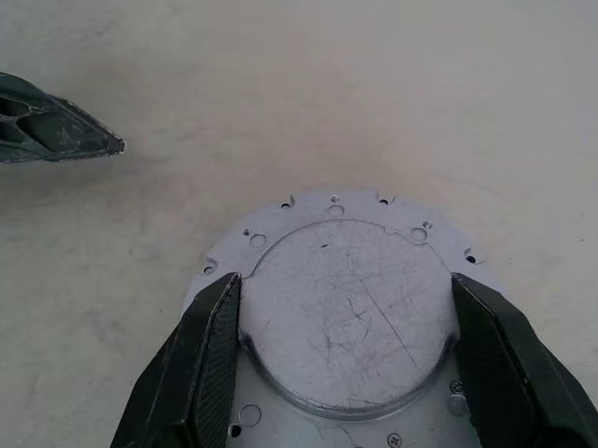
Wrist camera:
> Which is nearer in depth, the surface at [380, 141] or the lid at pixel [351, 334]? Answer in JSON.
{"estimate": "lid at pixel [351, 334]"}
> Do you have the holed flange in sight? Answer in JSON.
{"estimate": true}
